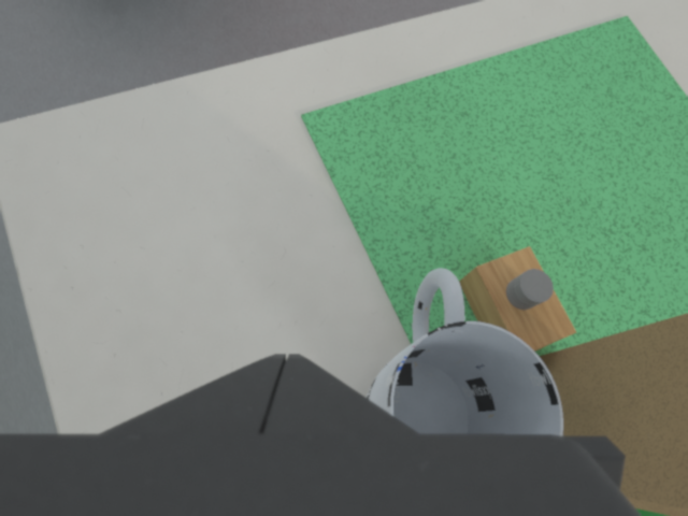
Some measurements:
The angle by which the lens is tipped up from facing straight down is 21 degrees.
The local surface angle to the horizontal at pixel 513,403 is 88 degrees.
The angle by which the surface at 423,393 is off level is 0 degrees.
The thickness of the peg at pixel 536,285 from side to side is 2 cm.
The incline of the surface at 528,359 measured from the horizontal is 90 degrees.
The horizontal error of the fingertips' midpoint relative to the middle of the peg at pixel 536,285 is 16 cm.
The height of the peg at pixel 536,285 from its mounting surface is 2 cm.
